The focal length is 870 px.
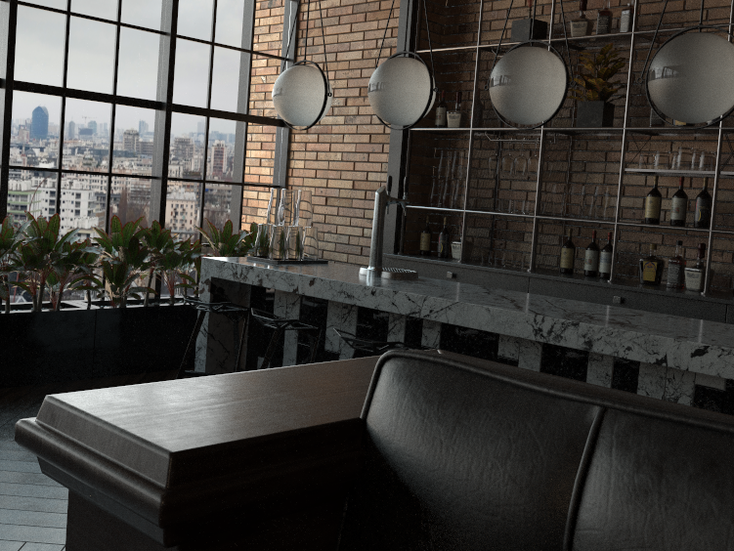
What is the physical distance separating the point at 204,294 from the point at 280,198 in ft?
2.29

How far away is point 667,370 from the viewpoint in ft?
10.8

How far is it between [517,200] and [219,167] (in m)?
2.43

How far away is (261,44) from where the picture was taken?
6986mm

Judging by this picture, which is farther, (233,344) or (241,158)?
(241,158)

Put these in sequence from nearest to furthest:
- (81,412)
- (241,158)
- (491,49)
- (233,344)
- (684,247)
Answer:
(81,412), (233,344), (684,247), (491,49), (241,158)

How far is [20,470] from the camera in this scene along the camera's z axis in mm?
3778

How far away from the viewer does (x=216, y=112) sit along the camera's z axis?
265 inches

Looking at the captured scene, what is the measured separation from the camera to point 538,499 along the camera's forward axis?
51 centimetres

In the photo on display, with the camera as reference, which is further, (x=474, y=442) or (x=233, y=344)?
(x=233, y=344)

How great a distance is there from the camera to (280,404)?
0.65 meters

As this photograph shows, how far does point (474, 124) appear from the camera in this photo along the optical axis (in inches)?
237

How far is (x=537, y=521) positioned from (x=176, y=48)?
20.9ft

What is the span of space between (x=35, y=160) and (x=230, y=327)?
194 centimetres

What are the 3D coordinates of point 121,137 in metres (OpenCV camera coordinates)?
(-1.77, -1.00, 6.15)

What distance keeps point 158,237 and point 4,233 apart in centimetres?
112

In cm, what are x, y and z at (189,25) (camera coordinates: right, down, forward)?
(-135, -190, 646)

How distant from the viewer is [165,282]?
6587 millimetres

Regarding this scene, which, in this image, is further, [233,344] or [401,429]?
[233,344]

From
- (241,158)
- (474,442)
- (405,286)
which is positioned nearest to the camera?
(474,442)

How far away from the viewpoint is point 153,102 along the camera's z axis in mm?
6293

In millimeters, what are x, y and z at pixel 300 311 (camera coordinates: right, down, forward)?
(-356, 190, 4630)

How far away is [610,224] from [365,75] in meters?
2.33
